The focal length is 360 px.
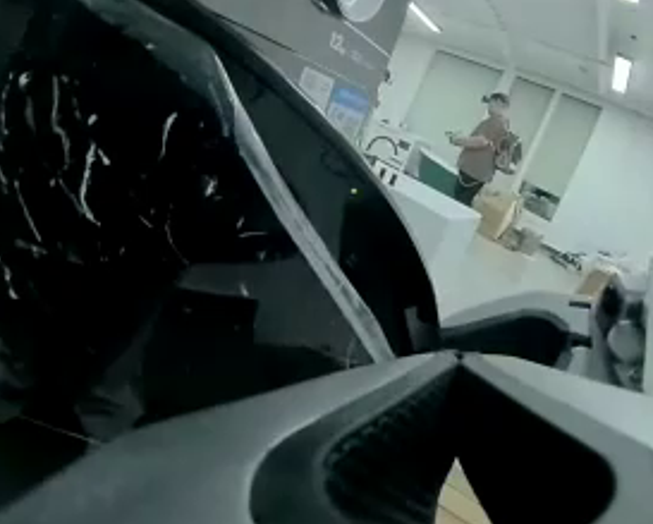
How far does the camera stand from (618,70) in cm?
257.8

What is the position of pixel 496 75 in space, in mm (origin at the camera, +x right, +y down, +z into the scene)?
(2206, -2537, 4063)

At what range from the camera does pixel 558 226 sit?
12.676 feet

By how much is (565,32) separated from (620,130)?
147.6cm

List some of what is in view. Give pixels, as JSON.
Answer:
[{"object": "door glass", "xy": [41, 125]}]

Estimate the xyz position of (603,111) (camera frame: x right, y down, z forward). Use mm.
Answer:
(3398, -1828, 3311)

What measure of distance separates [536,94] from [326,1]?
4879 millimetres

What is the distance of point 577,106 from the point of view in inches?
138.21

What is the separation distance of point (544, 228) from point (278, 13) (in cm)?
464.2

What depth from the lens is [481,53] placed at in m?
4.08

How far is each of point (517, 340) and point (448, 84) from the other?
5190 millimetres

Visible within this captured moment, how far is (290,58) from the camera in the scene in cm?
24.7

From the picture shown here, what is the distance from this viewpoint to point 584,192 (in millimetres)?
3602

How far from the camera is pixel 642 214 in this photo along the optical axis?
3.19m

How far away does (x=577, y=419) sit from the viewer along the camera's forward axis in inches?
2.51

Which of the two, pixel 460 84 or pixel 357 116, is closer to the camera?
pixel 357 116

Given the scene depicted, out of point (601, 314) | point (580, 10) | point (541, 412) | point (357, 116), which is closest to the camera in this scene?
point (541, 412)

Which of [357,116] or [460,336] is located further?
[357,116]
